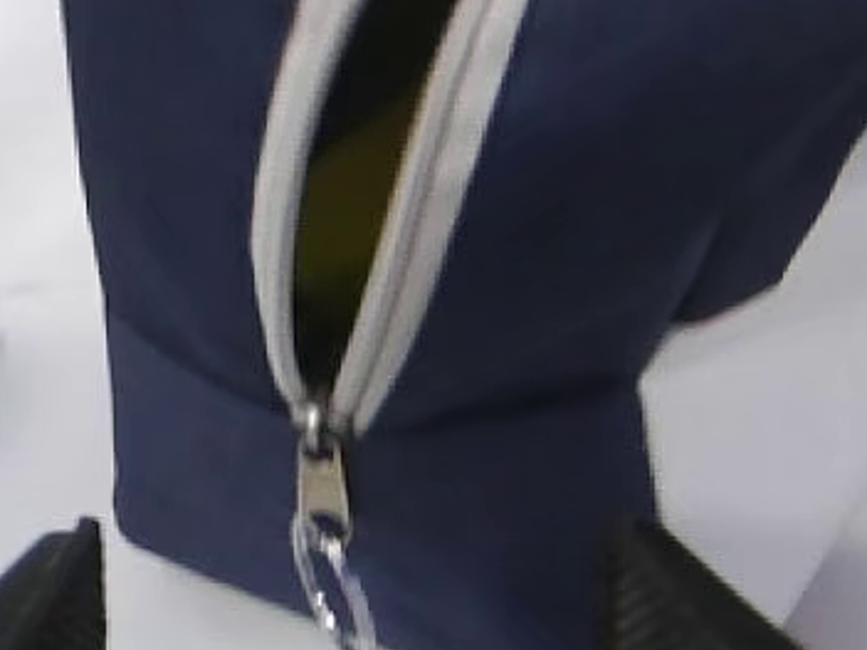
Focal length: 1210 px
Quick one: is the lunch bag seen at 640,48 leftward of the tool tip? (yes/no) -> No.
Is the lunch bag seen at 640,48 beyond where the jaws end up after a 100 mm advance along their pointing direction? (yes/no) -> No.
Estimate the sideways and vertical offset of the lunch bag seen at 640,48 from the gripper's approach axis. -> 38 mm to the right, 45 mm up.
